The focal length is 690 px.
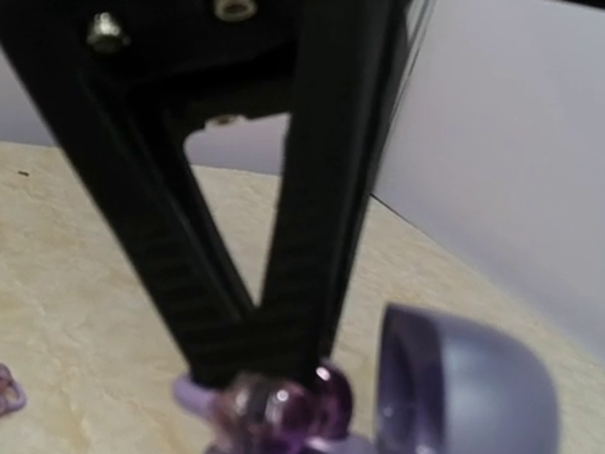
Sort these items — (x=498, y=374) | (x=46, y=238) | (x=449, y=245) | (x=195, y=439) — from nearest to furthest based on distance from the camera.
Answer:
(x=498, y=374) → (x=195, y=439) → (x=46, y=238) → (x=449, y=245)

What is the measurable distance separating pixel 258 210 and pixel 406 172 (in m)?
0.296

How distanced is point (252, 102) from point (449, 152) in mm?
790

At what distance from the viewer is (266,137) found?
913 mm

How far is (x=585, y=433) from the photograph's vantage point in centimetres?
50.4

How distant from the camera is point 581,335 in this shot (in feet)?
2.339

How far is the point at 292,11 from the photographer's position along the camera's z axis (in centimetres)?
9.8

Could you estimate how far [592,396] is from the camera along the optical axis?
1.865 feet

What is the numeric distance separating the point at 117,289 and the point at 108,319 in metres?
0.042

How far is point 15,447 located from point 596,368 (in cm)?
53.6

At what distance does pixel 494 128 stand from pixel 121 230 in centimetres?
78.6

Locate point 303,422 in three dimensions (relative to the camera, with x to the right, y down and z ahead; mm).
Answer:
(0, 27, 93)

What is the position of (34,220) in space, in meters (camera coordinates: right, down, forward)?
(-0.218, -0.005, 0.534)

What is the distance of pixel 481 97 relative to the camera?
85.2 centimetres

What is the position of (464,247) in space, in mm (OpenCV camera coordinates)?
(205, 26, 859)

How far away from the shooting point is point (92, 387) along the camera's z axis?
36.8cm

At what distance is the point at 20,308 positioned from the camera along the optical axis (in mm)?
413

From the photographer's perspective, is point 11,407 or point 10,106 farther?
point 10,106

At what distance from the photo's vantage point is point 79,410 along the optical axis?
0.346 meters

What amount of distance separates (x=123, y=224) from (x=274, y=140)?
2.708 ft

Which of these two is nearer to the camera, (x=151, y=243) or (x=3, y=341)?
(x=151, y=243)

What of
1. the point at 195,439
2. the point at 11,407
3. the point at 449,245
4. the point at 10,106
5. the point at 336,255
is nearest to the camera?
the point at 336,255

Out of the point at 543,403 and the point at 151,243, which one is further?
the point at 151,243
